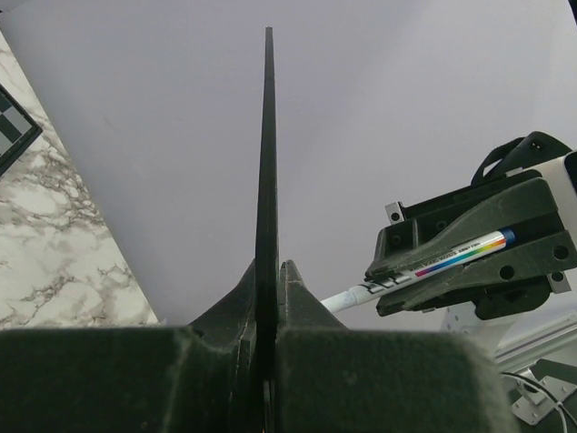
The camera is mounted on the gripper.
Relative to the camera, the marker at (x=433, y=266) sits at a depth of 18.6 centimeters.
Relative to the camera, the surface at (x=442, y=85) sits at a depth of 66.7 centimeters.
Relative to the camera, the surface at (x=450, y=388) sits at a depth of 3.0 centimeters.
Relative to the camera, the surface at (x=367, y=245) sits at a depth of 70.2 centimeters.
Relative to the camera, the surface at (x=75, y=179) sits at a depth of 64.3 centimeters.
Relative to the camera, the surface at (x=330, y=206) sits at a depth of 69.8 centimeters.
